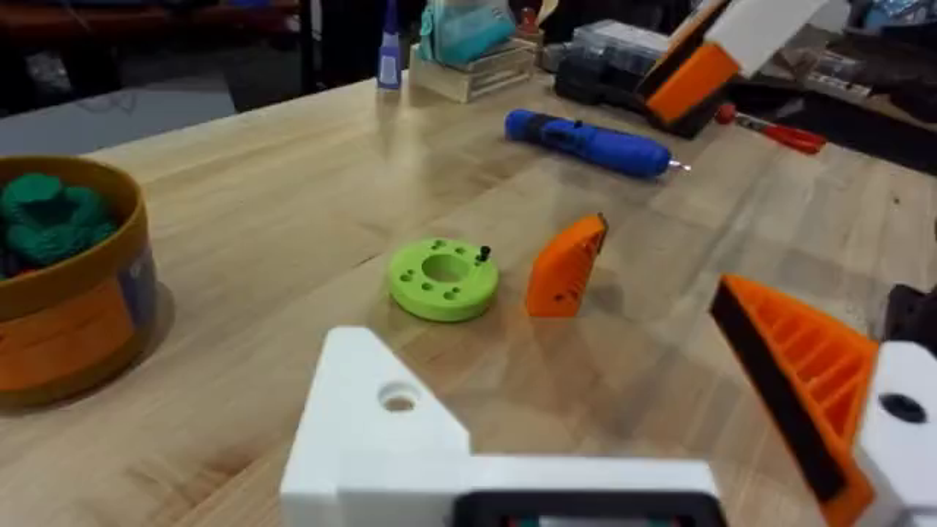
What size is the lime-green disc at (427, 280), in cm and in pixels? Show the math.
Physical size ≈ 8.6 cm
Endpoints: (388, 280), (497, 280)
Size in the image = 497 - 388 = 109 px
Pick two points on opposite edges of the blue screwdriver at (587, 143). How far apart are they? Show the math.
Physical size ≈ 24.6 cm
Endpoints: (506, 123), (689, 169)
Size in the image = √((689 - 506)² + (169 - 123)²) = 189 px
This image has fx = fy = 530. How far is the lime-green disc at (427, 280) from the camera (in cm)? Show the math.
Distance from the camera = focal length × physical size / size in the image = 530 × 8.6 / 109 = 41.8 cm
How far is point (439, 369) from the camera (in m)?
0.373
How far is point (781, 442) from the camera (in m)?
0.361
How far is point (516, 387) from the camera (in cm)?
36.9
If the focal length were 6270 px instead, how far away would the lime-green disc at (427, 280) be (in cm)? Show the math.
Distance from the camera = focal length × physical size / size in the image = 6270 × 8.6 / 109 = 494.7 cm
